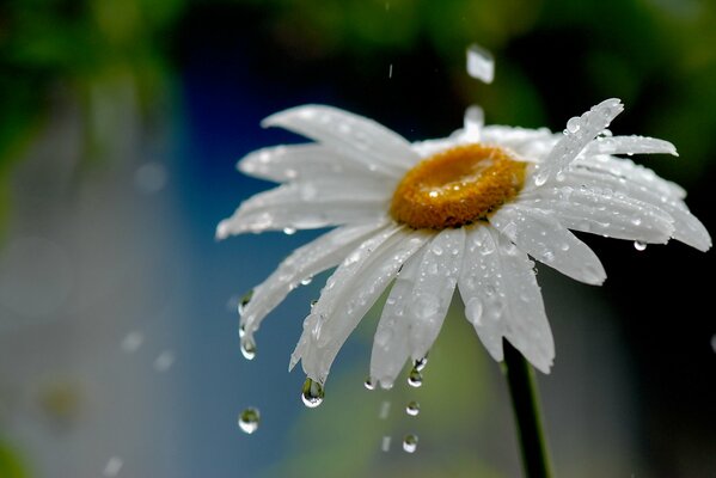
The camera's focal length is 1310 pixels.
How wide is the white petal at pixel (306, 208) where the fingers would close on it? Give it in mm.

Roughly 6 millimetres

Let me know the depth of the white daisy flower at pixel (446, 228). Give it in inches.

Roughly 5.9 inches

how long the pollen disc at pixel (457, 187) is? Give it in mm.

Roughly 17 millimetres

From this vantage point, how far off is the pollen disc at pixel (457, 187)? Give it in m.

Roughly 0.155 metres

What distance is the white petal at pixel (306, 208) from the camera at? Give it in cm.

Roughly 16.9 centimetres

